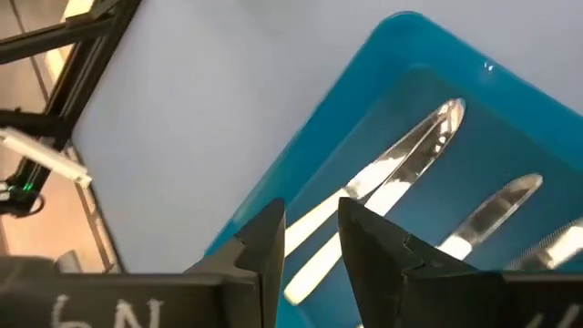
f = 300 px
[request] Please tell me the depth of pixel (x=437, y=135) as seen from the camera. Use cm. Number only.
[reply] 21.7
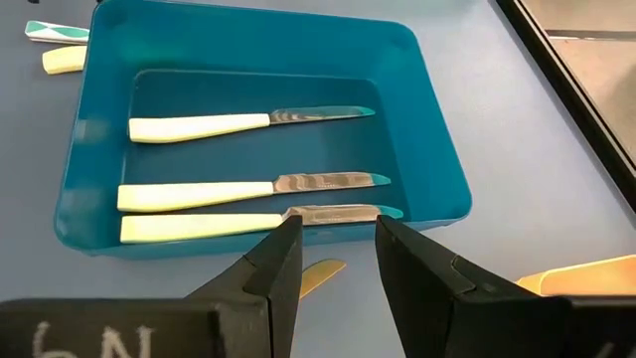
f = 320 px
[request] Please tell me the depth of pixel (x=271, y=68) as seen from the camera. Use cm. Number only.
[reply] 31.0
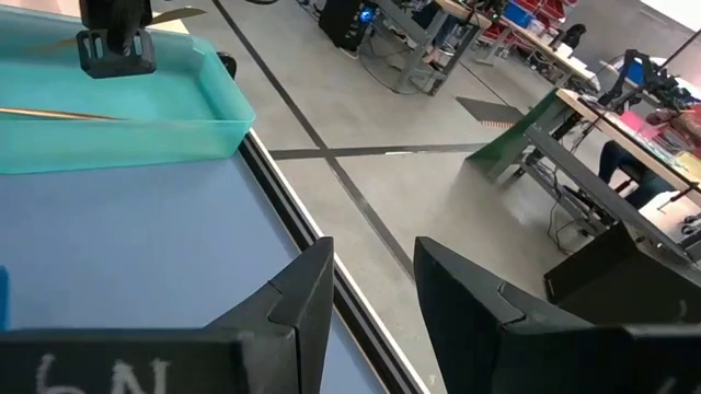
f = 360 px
[request] Please tell me the depth of pixel (x=202, y=205) as seen from the camera. Use cm. Number only.
[reply] 39.3
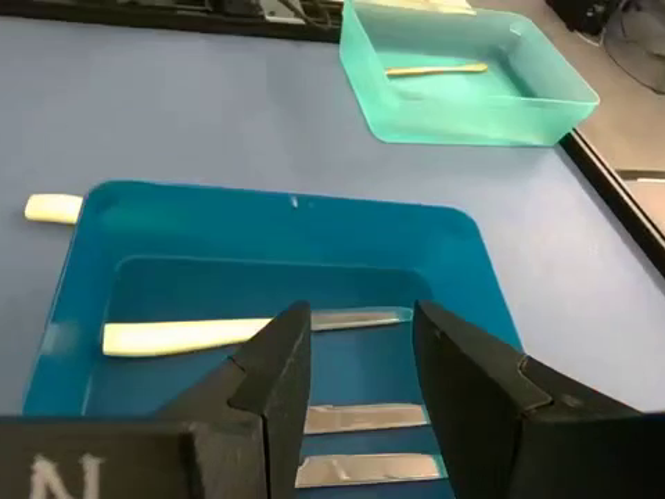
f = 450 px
[request] Please tell me the depth of pixel (x=276, y=160) as seen from the camera. Use cm. Number only.
[reply] 41.1
